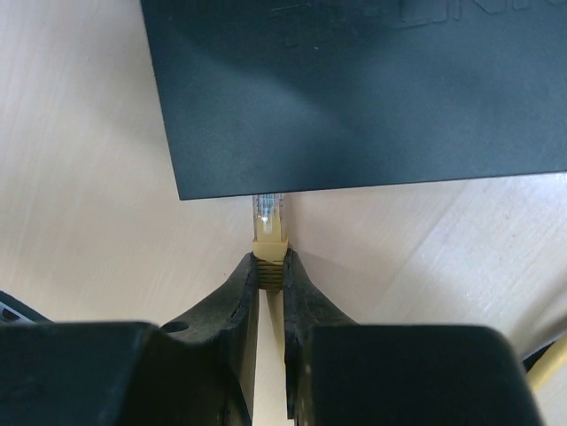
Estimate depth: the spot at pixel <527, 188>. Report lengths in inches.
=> 5.0 inches
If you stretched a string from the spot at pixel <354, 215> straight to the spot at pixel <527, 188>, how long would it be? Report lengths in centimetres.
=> 6.3 centimetres
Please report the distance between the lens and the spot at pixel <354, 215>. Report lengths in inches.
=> 5.5 inches
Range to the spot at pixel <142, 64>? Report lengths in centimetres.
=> 13.7 centimetres
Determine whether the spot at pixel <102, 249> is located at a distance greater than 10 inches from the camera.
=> no
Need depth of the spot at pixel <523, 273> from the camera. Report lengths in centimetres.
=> 13.6 centimetres
